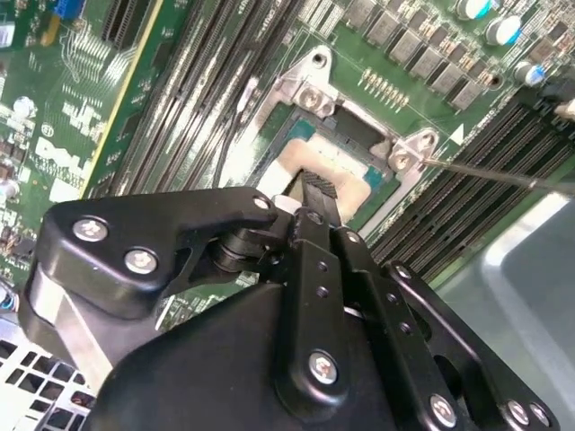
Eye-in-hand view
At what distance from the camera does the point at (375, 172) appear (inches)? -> 6.1 inches
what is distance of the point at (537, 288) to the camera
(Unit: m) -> 0.149 metres
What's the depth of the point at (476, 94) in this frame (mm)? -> 138 millimetres
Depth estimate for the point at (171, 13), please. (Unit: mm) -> 113 millimetres
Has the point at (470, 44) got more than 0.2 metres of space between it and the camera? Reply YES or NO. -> NO
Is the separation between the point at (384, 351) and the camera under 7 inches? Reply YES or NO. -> YES
